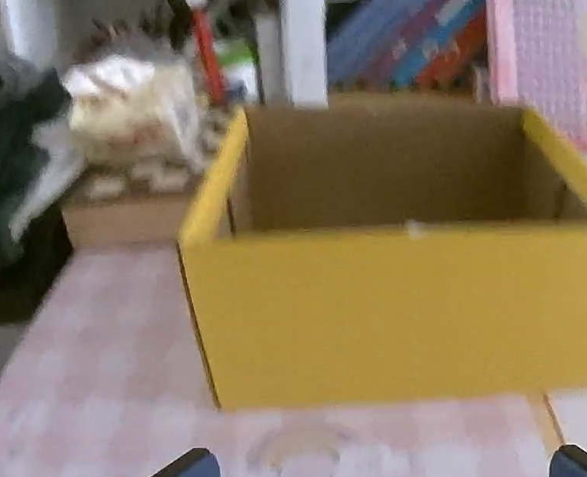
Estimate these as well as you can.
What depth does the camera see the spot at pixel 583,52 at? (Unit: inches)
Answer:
Around 24.6 inches.
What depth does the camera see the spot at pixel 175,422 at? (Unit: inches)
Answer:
Around 13.0 inches.
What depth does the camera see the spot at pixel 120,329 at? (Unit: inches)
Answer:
Around 16.3 inches.
